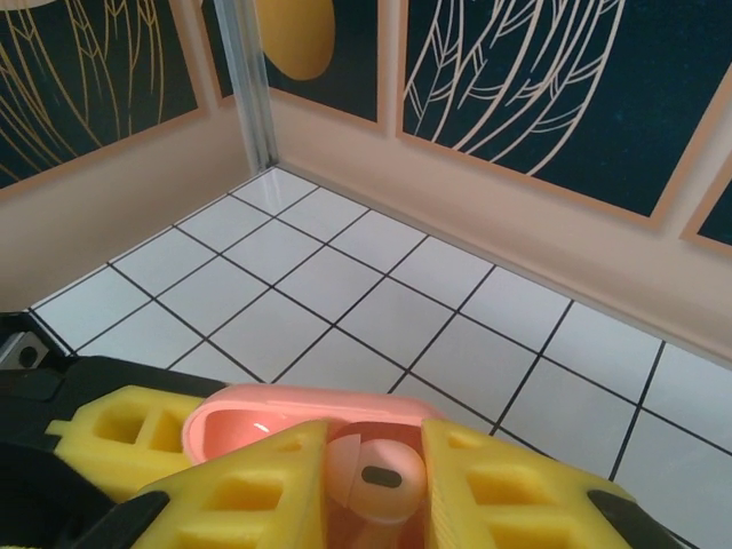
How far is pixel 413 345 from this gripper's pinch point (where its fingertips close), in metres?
0.40

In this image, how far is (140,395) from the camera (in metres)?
0.11

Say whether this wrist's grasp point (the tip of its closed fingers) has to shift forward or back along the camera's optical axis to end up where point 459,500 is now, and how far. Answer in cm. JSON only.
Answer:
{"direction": "back", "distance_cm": 3.2}

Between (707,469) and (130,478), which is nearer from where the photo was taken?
(130,478)

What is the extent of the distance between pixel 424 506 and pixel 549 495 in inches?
1.02

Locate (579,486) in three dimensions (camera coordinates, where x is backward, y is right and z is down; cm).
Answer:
(-6.4, 3.0, 2.9)

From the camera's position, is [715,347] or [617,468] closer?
[617,468]

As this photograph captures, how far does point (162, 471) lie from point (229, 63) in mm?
704

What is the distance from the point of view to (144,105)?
1.997ft

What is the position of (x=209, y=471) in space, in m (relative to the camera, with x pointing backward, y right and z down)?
(-0.070, -0.024, 0.030)

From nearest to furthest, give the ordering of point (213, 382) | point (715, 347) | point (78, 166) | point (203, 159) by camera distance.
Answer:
point (213, 382) < point (715, 347) < point (78, 166) < point (203, 159)

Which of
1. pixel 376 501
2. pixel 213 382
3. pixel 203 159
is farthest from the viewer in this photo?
pixel 203 159

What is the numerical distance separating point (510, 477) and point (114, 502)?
9.2 cm

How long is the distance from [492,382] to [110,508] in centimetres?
39.3

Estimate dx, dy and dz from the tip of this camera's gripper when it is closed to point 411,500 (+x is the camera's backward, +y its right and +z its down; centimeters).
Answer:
(1.3, 0.6, 0.5)

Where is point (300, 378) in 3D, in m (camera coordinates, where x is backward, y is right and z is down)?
(-0.459, -0.066, 0.100)

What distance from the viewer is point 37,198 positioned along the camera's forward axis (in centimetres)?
54.9

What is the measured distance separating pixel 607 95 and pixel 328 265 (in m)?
0.35

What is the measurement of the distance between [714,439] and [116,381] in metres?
0.49

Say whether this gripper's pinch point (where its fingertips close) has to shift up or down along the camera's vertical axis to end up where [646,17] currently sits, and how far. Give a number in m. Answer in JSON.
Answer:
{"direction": "up", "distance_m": 0.250}

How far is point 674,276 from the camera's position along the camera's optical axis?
0.47 meters

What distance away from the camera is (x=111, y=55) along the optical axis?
55.1 cm

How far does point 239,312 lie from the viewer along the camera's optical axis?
0.52 metres

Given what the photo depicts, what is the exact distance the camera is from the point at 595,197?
479mm

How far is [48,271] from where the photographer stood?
0.58 m

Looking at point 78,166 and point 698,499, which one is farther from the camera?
point 78,166

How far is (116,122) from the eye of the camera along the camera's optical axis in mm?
588
